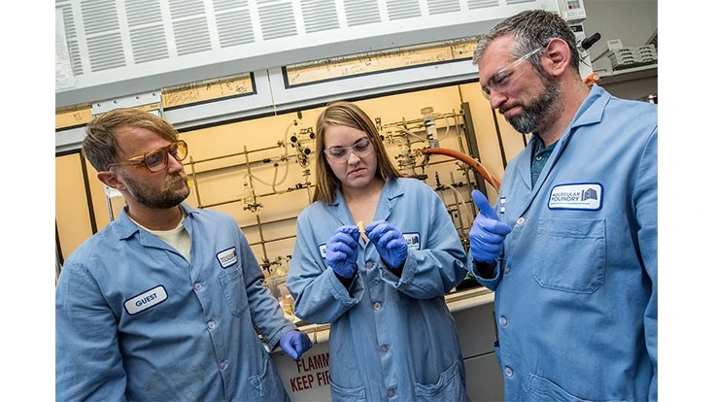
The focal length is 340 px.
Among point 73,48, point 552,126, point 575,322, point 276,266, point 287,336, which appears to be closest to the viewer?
point 575,322

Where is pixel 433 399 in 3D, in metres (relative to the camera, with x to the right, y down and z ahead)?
(0.25, 0.66, 1.13)

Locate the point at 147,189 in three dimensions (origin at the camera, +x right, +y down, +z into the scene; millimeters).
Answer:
(-732, -39, 1182)

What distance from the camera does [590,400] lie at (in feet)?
2.67

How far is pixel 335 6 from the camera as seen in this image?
1583 mm

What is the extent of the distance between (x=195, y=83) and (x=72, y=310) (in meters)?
1.15

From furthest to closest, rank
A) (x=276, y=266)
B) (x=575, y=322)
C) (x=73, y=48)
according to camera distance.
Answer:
(x=276, y=266) → (x=73, y=48) → (x=575, y=322)

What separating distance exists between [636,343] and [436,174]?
8.70 feet

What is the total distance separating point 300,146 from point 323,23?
984 mm

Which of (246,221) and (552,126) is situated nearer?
(552,126)

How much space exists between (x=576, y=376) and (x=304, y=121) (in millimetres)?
2651

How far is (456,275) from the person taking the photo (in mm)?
1173

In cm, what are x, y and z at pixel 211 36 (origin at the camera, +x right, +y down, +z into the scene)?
(-67, -76, 156)

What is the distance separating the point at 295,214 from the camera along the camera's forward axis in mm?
3357

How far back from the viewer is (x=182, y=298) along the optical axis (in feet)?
3.72

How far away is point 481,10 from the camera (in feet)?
5.45

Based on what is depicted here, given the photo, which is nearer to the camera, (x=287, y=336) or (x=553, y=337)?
(x=553, y=337)

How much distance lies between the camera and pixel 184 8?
1.56 metres

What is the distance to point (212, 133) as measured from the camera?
3271mm

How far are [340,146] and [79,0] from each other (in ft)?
4.79

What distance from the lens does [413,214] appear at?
1.25 meters

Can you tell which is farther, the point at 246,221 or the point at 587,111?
the point at 246,221

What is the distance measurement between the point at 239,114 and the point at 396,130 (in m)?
1.79
